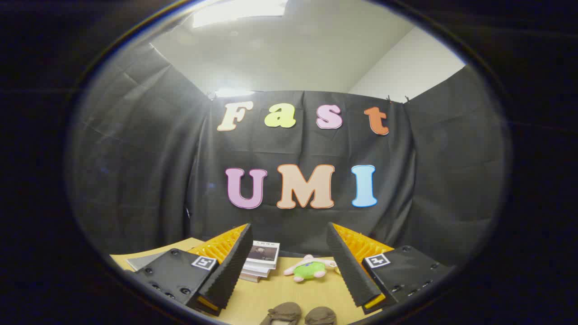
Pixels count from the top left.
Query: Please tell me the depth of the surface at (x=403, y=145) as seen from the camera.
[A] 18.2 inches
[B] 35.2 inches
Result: [B] 35.2 inches
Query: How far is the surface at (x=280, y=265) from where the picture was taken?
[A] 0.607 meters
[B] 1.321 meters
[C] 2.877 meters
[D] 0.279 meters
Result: [A] 0.607 meters
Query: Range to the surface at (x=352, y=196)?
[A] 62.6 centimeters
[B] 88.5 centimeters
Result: [B] 88.5 centimeters
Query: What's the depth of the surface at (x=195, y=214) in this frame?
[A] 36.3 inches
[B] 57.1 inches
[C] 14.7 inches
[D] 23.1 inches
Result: [A] 36.3 inches
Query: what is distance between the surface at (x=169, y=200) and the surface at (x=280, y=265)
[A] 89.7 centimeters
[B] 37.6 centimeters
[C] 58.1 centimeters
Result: [A] 89.7 centimeters
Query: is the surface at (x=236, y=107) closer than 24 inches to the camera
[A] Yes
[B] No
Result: [B] No
